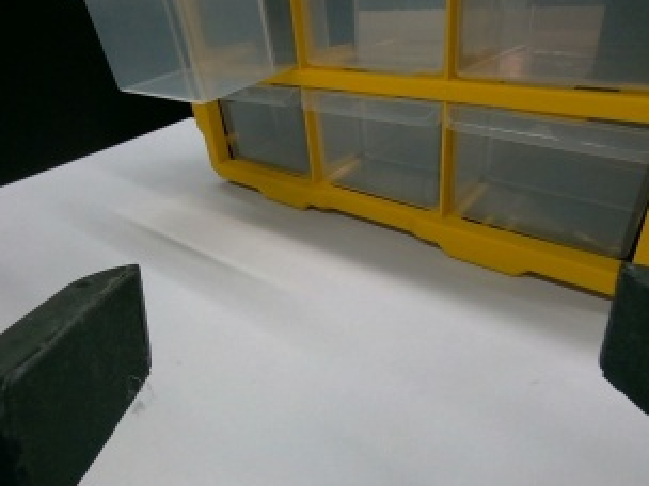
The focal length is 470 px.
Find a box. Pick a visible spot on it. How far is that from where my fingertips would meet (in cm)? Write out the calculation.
Where the fingertips would meet: at (368, 276), depth ≈ 11.2 cm
Box: at (553, 173), depth ≈ 27.1 cm
Ahead = object depth − fingertip depth = 27.1 − 11.2 = 15.9 cm
Right of the fingertips ≈ 12.1 cm
Down from the fingertips ≈ -5.1 cm
Total distance = √(ahead² + right² + down²) = √(15.9² + 12.1² + (-5.1)²) = 20.6 cm
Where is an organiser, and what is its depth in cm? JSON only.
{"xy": [195, 45], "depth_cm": 29.7}
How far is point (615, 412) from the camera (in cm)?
21.1
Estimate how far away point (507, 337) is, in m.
0.258
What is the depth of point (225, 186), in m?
0.477
